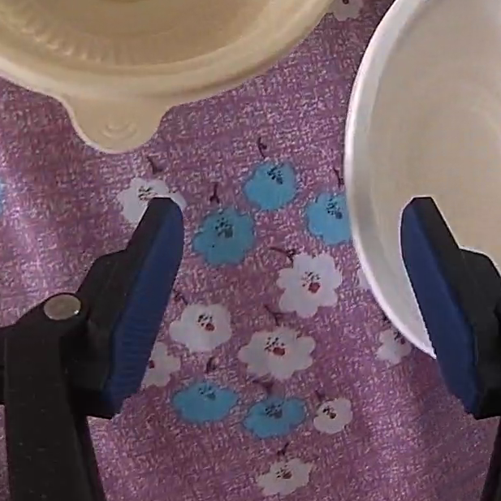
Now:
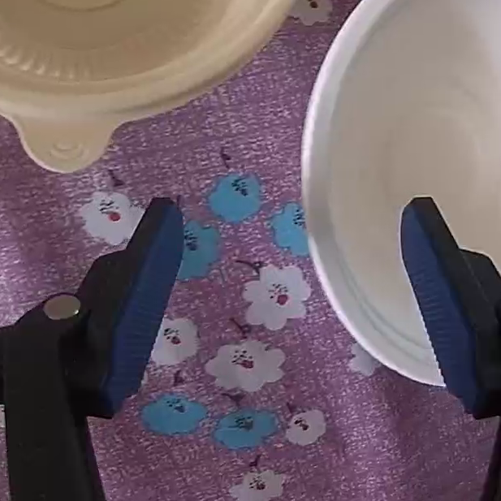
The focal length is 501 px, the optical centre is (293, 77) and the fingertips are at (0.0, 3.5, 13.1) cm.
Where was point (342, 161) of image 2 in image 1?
[379, 152]
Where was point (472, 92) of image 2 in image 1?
[498, 90]
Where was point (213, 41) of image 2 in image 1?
[256, 32]
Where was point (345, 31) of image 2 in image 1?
[383, 26]
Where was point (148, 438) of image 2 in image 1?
[178, 425]
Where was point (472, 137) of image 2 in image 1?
[497, 134]
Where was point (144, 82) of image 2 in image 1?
[188, 68]
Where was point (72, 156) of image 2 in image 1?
[123, 136]
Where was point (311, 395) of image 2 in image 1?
[339, 384]
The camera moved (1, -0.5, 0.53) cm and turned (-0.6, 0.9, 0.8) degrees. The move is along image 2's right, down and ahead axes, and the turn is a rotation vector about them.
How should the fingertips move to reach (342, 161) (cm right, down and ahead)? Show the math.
Same point in image 1: (379, 152)
Lens distortion: small
With the camera's turn undone = (379, 152) rotated by (0.6, -0.9, -0.8) degrees = (372, 145)
Shift in x = 372 - 342 = 30 px
Pixels from centre = 372 - 293 = 79 px
Depth = (focal length * move right - pixels from centre * move ahead) / shift = (501 * 1 - 79 * 0.53) / 30 = (501 - 41.87) / 30 = 459.13 / 30 = 15.3 cm
Right of the camera = (x - centre x) * depth / focal length = (342 - 293) * 15.3 / 501 = 1.5 cm
Down from the camera = (y - centre y) * depth / focal length = (161 - 77) * 15.3 / 501 = 2.6 cm
From the fingertips = (right, down, depth) - fingertips = (1.5, 2.6, 15.3) - (0.0, 3.5, 13.1) = (1.5, -0.9, 2.2) cm
If I closed now, would that point be between the fingertips? no
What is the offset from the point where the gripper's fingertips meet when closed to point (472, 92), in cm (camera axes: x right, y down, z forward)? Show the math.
Same point in image 1: (498, 90)
Lens distortion: too large to triangulate
Depth by eye ≈ 21.0 cm
Right of the camera ≈ 7.9 cm
Down from the camera ≈ 0.7 cm
From the fingertips = (right, down, depth) - fingertips = (7.9, 0.7, 21.0) - (0.0, 3.5, 13.1) = (7.9, -2.8, 7.9) cm
If I closed now, would that point be between the fingertips? no
